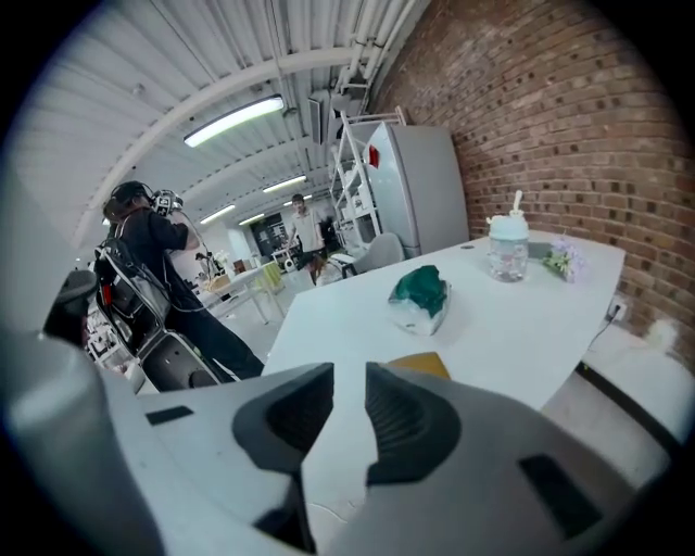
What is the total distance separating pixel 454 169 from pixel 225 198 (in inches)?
216.47

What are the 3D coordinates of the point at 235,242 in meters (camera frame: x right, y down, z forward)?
(-3.581, -1.198, 4.522)

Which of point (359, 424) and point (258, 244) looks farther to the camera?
point (258, 244)

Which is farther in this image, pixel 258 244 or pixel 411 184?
pixel 258 244

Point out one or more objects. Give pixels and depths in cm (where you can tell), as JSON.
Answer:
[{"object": "mustard-yellow flat rectangular calculator", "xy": [421, 365], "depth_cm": 18.5}, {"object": "clear lidded cup", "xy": [507, 249]}, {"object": "white worktop", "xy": [510, 326]}, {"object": "crumpled green pack", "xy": [418, 291], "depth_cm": 27.2}]

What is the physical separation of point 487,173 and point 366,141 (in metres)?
1.35

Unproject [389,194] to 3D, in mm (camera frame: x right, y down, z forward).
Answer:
(305, -640, 1125)

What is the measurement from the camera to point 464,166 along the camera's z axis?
967 millimetres

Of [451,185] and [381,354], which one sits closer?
[381,354]

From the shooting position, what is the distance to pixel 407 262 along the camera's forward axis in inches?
25.36

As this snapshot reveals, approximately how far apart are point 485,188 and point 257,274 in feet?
7.12

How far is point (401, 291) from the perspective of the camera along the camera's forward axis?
0.28 metres

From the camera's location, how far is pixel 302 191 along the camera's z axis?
15.631 feet

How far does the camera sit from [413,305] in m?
0.26

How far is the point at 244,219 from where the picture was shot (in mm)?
4545

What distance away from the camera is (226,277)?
143.4 cm

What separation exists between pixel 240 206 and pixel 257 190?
0.77 m

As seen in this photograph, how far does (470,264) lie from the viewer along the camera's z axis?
0.45 meters
